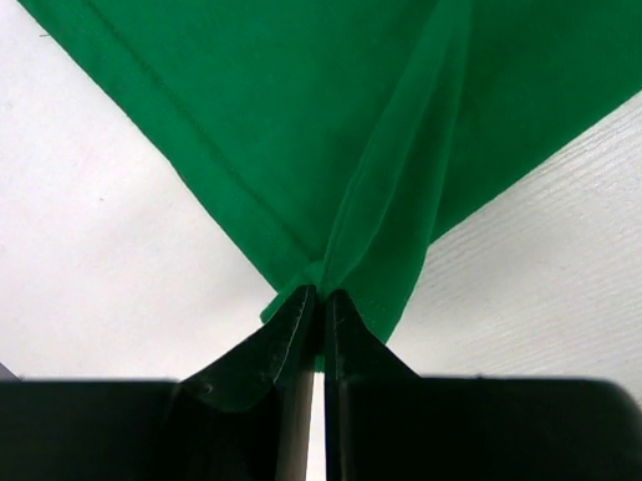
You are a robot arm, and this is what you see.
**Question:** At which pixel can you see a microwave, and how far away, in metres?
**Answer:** No microwave visible

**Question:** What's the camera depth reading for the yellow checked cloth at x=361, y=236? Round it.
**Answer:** Not in this picture

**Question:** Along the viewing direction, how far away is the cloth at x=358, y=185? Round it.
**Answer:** About 0.17 m

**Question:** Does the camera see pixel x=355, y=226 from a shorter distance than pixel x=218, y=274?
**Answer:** Yes

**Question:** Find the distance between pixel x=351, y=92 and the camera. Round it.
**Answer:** About 0.17 m

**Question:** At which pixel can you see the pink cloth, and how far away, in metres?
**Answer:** Not found

